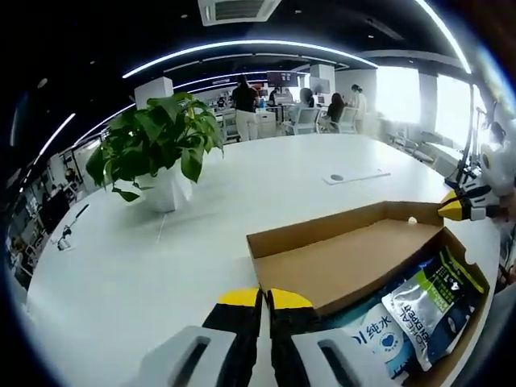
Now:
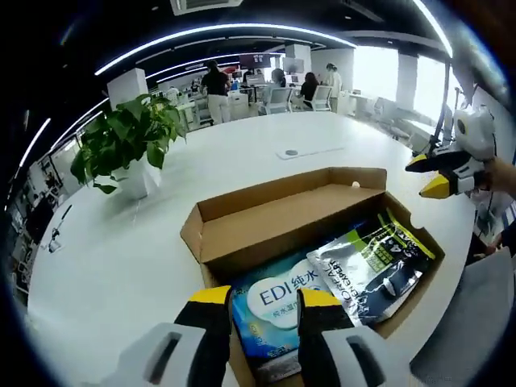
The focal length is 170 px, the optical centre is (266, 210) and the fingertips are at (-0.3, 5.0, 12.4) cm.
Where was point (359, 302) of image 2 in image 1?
[428, 344]
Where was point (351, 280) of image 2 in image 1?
[423, 323]
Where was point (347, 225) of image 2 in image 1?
[415, 265]
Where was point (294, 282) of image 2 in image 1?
[369, 331]
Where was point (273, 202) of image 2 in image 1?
[333, 239]
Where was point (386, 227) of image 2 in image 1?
[446, 265]
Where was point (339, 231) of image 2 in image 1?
[409, 272]
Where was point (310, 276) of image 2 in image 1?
[384, 322]
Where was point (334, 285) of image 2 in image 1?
[409, 330]
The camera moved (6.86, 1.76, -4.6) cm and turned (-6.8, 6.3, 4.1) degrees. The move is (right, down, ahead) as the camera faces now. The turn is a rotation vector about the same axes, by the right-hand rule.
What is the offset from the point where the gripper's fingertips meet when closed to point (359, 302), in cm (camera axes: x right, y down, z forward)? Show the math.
Match in image 1: (428, 344)
Lens distortion: too large to triangulate
Depth by eye ≈ 14.4 cm
Right of the camera ≈ 10.1 cm
Down from the camera ≈ 10.0 cm
From the fingertips = (right, down, depth) - fingertips = (10.1, 10.0, 14.4) - (-0.3, 5.0, 12.4) = (10.4, 5.0, 2.0) cm
Would the fingertips close on that exact spot? no
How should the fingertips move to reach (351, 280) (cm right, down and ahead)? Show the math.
Match in image 1: (423, 323)
Lens distortion: too large to triangulate
Depth by eye ≈ 16.8 cm
Right of the camera ≈ 10.0 cm
Down from the camera ≈ 8.1 cm
From the fingertips = (right, down, depth) - fingertips = (10.0, 8.1, 16.8) - (-0.3, 5.0, 12.4) = (10.3, 3.1, 4.4) cm
Would the fingertips close on that exact spot? no
